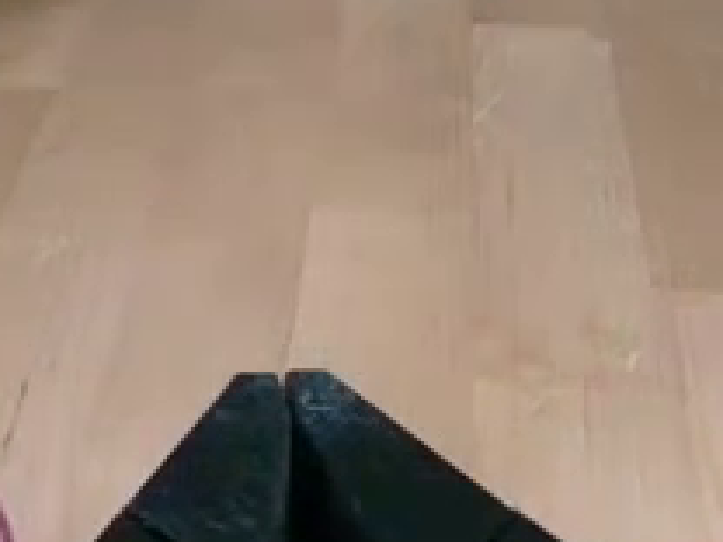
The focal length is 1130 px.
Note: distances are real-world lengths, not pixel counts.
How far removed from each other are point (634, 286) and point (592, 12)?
0.146 m

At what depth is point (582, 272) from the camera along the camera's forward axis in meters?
0.334

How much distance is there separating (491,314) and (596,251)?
4.1cm

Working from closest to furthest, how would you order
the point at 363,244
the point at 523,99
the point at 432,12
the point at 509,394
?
the point at 509,394
the point at 363,244
the point at 523,99
the point at 432,12

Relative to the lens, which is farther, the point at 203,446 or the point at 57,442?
the point at 57,442

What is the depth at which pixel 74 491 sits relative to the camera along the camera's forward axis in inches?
10.51

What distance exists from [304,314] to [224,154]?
0.246 ft

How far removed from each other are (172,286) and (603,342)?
0.118 metres

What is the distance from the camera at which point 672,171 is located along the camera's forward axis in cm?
37.0

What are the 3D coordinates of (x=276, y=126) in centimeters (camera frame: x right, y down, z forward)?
(-2.9, -4.8, 37.6)

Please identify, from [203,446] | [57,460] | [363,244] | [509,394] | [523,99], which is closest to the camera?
[203,446]

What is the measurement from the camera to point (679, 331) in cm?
32.0

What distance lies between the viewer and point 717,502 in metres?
0.281

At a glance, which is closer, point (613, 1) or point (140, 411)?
point (140, 411)

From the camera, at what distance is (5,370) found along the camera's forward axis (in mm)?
292

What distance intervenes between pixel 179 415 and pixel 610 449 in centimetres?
10.6

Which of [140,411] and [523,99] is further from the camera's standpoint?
[523,99]

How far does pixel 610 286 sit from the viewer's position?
0.332 m

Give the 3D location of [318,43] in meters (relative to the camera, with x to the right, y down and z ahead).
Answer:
(-0.017, -0.084, 0.415)

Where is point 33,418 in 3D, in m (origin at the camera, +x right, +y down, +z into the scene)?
(-0.085, 0.038, 0.281)

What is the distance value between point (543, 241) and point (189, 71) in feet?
0.461

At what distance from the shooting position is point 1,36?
1.346 ft

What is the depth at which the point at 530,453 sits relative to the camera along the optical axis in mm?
287
